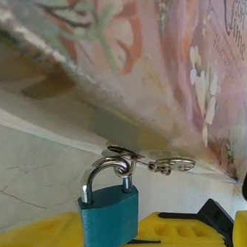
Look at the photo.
1. Now find how far the point at [187, 123] is from the pink tin at [145, 30].
37 mm
2. Depth reading at the pink tin at [145, 30]?
63 mm
3. The small blue padlock at [109, 215] closer than the point at [119, 60]?
Nope
4. The point at [150, 14] is how far from the camera?
64 mm
5. How far from the camera would you say the point at [214, 210] is?
194 mm
6. quick check: the point at [86, 215] or the point at [161, 206] closer to cam?
The point at [86, 215]
7. Straight-line distance, the point at [86, 215] to the small blue padlock at [109, 215]?
9 mm
